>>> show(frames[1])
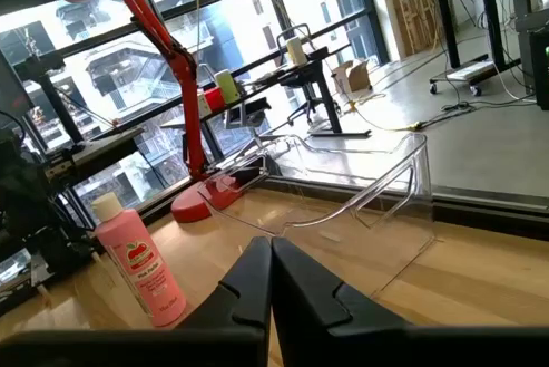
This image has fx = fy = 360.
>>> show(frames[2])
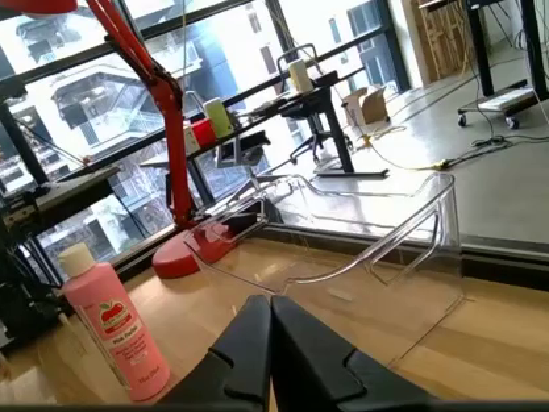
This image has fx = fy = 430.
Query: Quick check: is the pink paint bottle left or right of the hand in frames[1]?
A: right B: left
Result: B
